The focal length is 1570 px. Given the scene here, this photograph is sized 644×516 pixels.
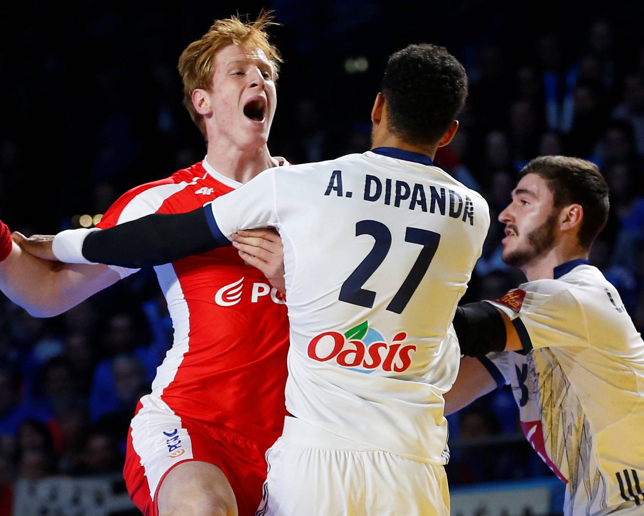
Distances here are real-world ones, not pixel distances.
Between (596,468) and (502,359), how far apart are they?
1.17 meters

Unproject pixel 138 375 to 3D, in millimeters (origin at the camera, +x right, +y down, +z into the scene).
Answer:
(-1532, 983, 13126)

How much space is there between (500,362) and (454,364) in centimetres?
237

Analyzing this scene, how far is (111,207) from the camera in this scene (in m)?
6.43

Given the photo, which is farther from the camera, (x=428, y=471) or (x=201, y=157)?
(x=201, y=157)

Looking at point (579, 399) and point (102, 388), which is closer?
point (579, 399)

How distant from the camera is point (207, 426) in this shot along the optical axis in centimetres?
561

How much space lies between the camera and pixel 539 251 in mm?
7024

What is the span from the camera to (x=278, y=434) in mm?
5751

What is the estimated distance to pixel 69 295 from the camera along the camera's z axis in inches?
244

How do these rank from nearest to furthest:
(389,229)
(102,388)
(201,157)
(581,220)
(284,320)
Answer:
1. (389,229)
2. (284,320)
3. (581,220)
4. (102,388)
5. (201,157)

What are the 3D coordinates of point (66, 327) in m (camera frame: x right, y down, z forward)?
(-2.33, 0.63, 14.32)

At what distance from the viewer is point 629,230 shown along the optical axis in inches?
488

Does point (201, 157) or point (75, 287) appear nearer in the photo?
point (75, 287)

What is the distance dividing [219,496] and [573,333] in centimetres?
197

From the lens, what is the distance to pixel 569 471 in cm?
679

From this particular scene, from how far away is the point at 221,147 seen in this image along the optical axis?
262 inches

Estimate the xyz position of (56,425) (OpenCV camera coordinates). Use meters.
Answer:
(-2.19, 1.38, 12.96)

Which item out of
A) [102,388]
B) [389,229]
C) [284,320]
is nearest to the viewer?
[389,229]

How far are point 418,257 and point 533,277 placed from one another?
2438 millimetres

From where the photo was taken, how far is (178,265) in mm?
6058

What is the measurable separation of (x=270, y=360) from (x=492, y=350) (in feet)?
2.94

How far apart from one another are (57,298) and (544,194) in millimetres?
2268
